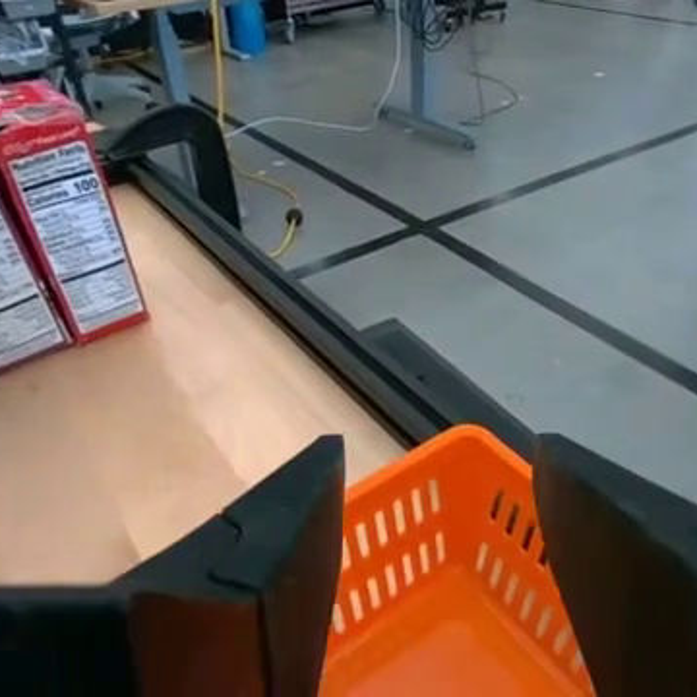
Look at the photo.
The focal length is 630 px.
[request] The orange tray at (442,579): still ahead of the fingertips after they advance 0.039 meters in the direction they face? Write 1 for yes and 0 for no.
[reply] 1
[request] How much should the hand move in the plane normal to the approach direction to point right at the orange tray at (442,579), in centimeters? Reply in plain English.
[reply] The in-plane displacement from the gripper axis to the orange tray at (442,579) amounts to 1.2 centimeters right and 9.3 centimeters down.
